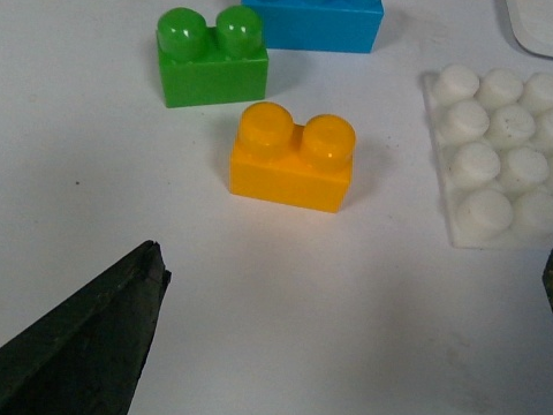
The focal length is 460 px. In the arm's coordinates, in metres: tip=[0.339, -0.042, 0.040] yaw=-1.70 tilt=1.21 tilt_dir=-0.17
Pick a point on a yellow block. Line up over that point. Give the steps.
Yellow block: pixel (292, 156)
Going straight down, the gripper lands at: (291, 408)
Gap right in the image ≈ -0.008 m
Gap up in the image ≈ 0.107 m
Image right, in the arm's axes = (cos(yaw), sin(yaw)) = (cos(-1.70), sin(-1.70)) = (-0.129, -0.992)
Image up, in the arm's axes = (-sin(yaw), cos(yaw)) = (0.992, -0.129)
Move = gap right × image right + gap up × image up = -0.008 × (-0.129, -0.992) + 0.107 × (0.992, -0.129) = (0.107, -0.006) m
Goal = tip + move = (0.339, -0.042) + (0.107, -0.006) = (0.446, -0.048) m
Length of the move = √(0.107² + (-0.006)²) = 0.107 m
Lined up already (within 0.02 m)? 0.107 ≥ 0.02, so no
